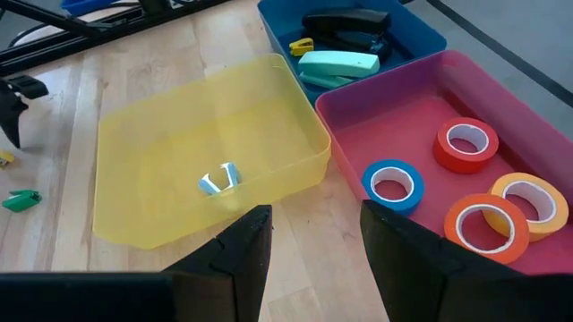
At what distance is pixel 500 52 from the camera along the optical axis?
1572 millimetres

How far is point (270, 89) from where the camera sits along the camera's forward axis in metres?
0.423

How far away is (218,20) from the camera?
0.593m

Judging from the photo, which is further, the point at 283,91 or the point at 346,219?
the point at 283,91

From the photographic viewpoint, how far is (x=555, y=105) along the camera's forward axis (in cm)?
132.3

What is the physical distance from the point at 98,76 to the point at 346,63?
473mm

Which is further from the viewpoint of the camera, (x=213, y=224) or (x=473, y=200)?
(x=213, y=224)

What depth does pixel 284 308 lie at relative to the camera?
27.4cm

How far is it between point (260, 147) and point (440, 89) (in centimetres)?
24.7

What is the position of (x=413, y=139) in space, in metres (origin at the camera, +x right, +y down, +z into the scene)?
(0.154, -0.029, 0.355)

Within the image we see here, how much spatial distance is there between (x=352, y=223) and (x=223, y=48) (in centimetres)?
39.9

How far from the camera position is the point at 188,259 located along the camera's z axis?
6.3 centimetres

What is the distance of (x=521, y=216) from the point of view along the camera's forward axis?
0.794 feet

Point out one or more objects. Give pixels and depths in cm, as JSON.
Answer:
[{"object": "mint stapler", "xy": [338, 62], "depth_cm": 38.3}, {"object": "pink bin", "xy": [393, 134], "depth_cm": 36.4}, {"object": "black stapler", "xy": [345, 26], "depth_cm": 43.5}]

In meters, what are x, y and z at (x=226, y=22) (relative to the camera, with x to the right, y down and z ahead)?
(-0.122, -0.284, 0.582)

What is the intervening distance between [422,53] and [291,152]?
0.226 m

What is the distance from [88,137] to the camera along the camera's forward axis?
0.458 metres

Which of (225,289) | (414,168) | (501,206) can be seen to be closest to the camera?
(225,289)
